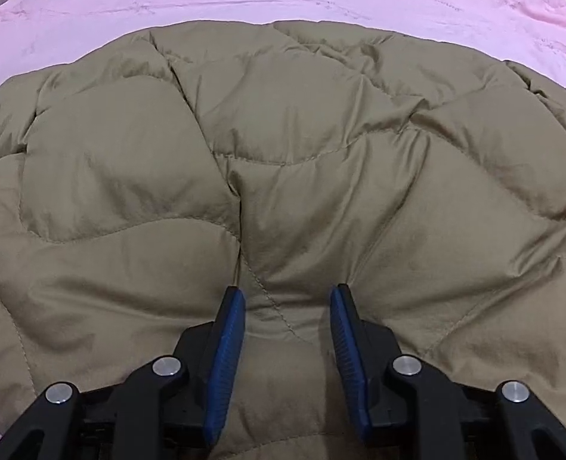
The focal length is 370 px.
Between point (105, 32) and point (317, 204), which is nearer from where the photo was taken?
point (317, 204)

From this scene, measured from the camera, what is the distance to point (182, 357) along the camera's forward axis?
0.084 meters

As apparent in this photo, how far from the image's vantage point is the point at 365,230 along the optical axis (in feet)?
0.389

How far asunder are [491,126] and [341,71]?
0.226ft

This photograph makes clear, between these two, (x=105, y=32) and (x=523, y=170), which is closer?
(x=523, y=170)

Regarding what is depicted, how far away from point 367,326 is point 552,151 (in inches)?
4.15

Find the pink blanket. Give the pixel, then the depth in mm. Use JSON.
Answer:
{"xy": [466, 1], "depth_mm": 516}

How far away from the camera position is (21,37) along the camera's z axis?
49.1 cm

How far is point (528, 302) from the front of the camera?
0.096 m

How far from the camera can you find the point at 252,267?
0.123 metres

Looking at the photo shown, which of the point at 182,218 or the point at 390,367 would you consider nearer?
the point at 390,367

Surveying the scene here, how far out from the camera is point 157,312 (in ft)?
0.368

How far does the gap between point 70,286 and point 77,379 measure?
0.104 feet

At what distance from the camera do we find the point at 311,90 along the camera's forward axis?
0.467 ft

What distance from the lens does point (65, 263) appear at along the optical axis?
0.113 meters

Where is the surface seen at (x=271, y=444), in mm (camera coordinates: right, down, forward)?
(-3, 63, 94)

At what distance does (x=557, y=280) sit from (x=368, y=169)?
3.06 inches

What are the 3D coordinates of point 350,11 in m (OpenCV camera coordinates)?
(0.097, -0.309, 0.452)
